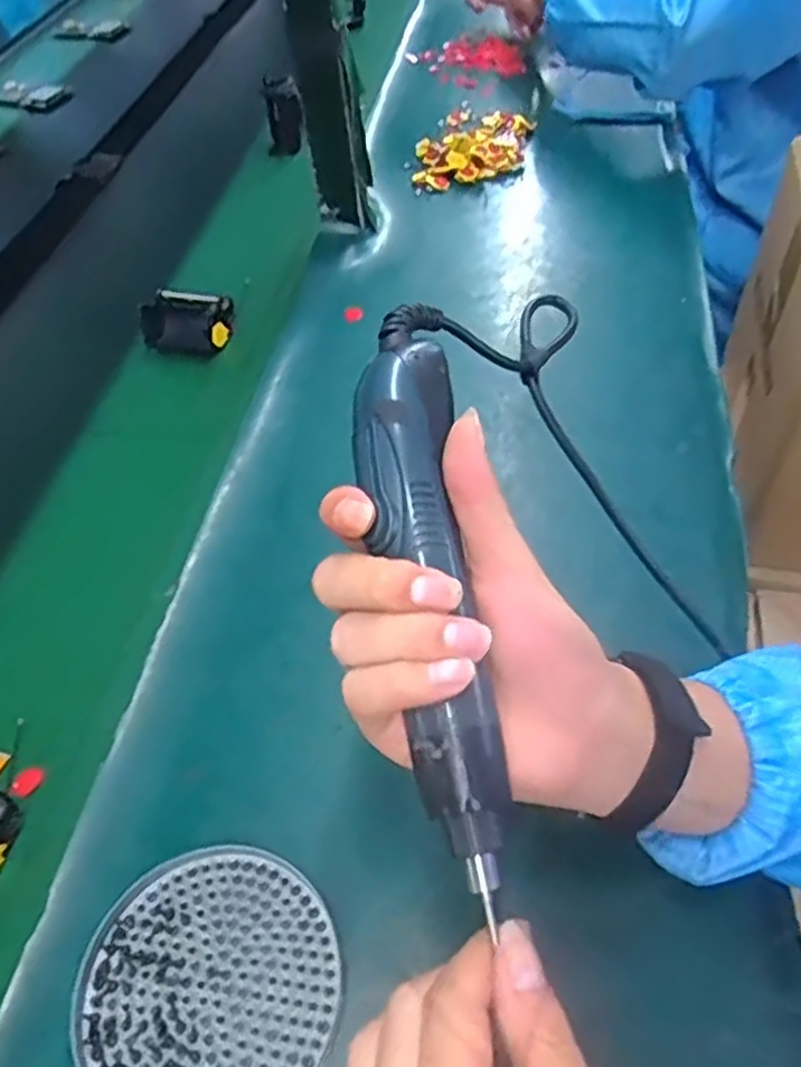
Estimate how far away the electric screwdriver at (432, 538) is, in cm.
28.6
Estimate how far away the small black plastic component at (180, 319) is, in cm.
65.7
